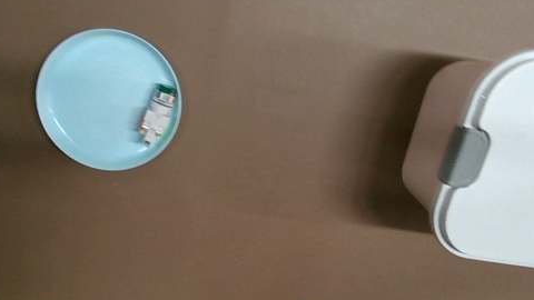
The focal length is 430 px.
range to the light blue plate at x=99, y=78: 559 millimetres
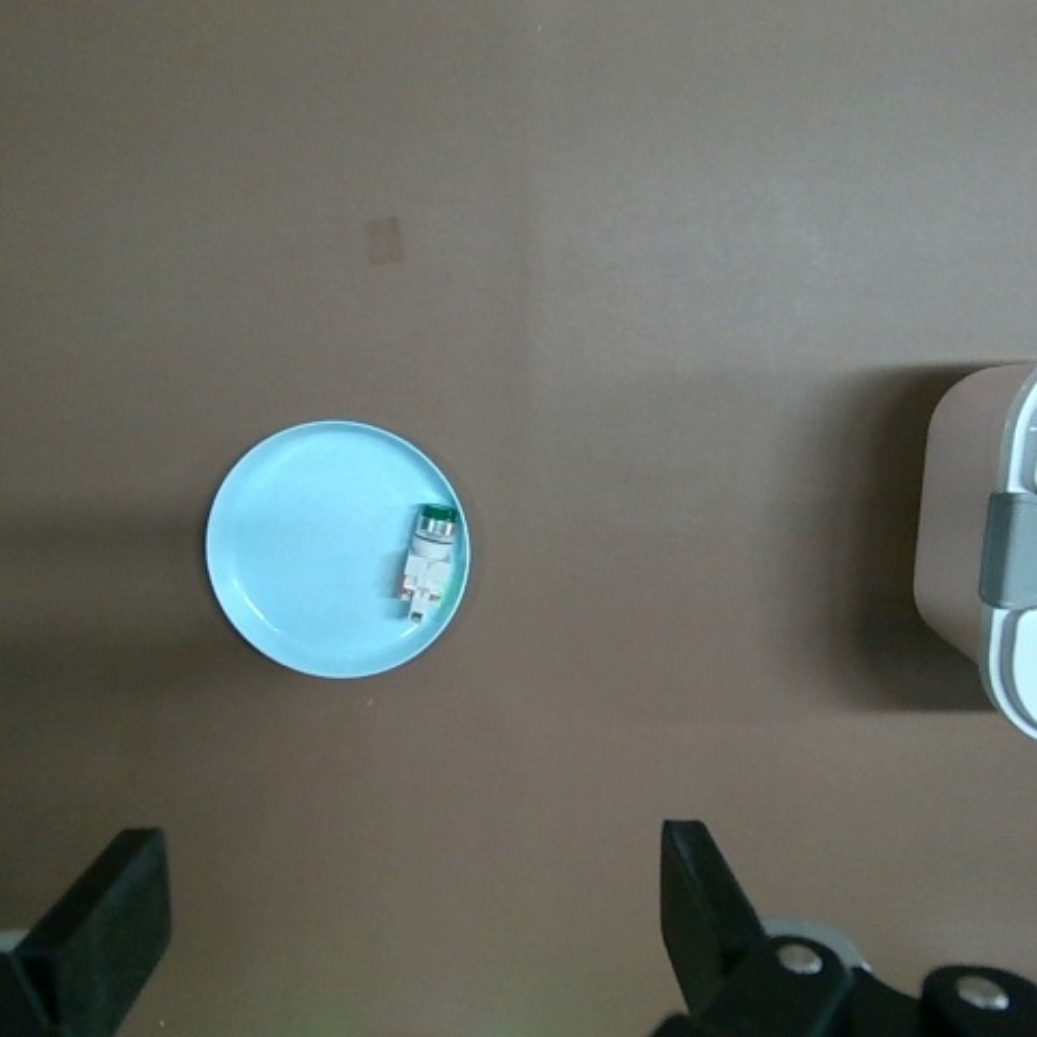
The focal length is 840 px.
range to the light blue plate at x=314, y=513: 597 millimetres
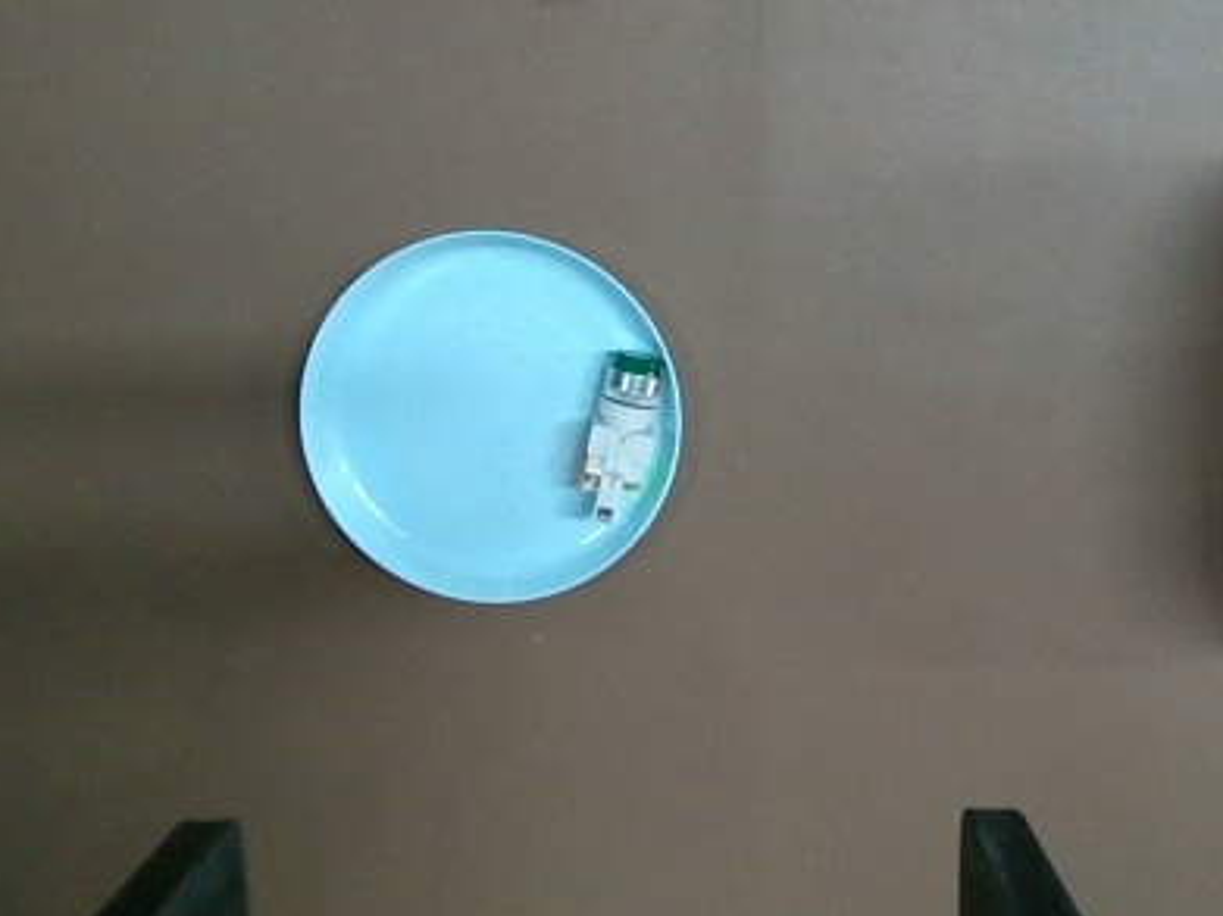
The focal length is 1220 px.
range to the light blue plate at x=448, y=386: 599 millimetres
